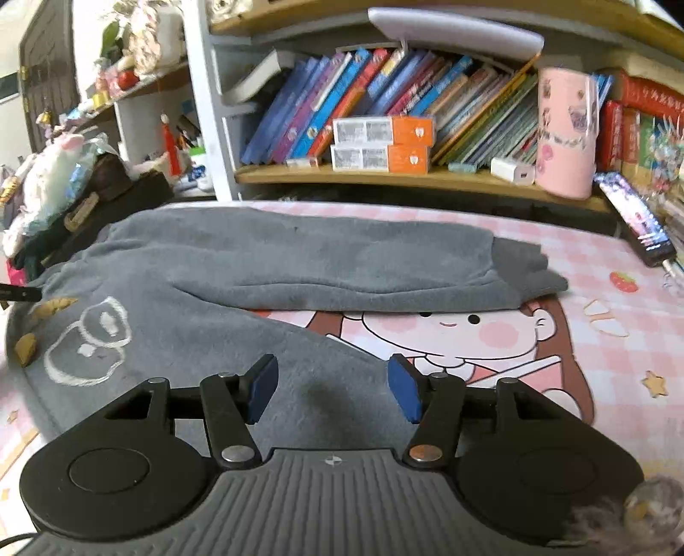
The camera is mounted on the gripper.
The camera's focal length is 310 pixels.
Point to the grey sweatshirt. Don't guess: give not visible if it isn't shown. -> (299,256)
Between the spot at pixel (85,236) and the pink checked tabletop @ (599,265), how far is it, in inches? Answer in a sentence. Don't guess: give not visible if it isn't shown. -> I'd say 30.2 inches.
